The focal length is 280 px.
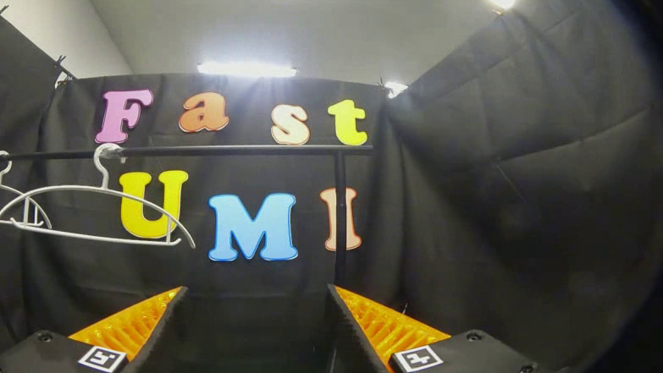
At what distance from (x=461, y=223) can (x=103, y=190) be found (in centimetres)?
98.1

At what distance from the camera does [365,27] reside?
2.368 m

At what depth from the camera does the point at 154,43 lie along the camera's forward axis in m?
2.118

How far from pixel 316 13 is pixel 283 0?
0.357 metres

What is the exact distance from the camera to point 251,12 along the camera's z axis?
2.014 meters

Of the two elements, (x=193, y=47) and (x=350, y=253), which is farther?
(x=193, y=47)

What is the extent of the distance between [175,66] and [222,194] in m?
2.755

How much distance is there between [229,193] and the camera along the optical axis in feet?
3.279

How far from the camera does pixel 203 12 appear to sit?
187.3 centimetres

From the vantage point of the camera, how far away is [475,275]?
74.5cm

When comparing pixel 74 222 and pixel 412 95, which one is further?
pixel 412 95

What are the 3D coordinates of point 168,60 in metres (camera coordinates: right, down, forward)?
(-1.829, -1.732, 2.466)

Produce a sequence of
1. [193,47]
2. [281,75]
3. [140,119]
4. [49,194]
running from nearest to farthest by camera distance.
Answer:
[49,194]
[140,119]
[281,75]
[193,47]

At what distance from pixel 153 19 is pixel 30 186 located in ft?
7.524

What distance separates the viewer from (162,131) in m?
0.987

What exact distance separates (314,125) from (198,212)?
673 millimetres

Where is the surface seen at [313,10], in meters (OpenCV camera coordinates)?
(-0.041, -1.889, 2.094)

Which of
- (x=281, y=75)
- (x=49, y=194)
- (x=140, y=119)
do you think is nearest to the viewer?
(x=49, y=194)

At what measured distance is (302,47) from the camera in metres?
2.645

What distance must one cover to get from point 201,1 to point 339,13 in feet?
4.357

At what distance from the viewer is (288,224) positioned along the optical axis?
1036 millimetres

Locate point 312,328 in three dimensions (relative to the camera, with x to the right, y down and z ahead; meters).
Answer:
(-0.037, 0.650, 0.965)
